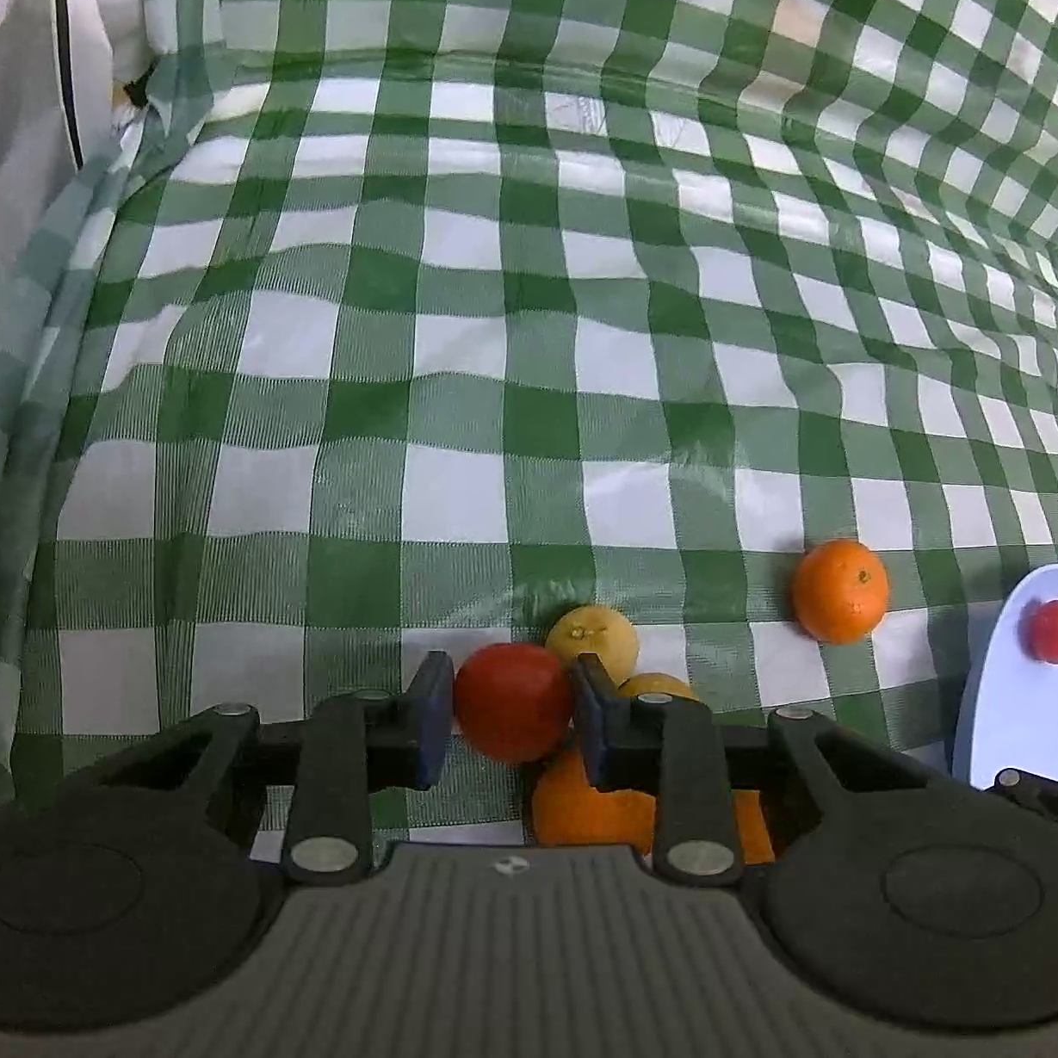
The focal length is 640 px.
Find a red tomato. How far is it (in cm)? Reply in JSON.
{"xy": [512, 694], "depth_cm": 14.5}
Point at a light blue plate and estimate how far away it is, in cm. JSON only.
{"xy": [1023, 706], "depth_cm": 22.4}
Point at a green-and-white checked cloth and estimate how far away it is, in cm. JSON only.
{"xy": [483, 286], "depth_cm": 24.2}
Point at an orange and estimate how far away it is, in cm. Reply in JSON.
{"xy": [842, 578], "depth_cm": 20.7}
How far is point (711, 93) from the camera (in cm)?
31.6
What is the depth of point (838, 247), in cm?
30.6
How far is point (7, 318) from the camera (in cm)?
16.0
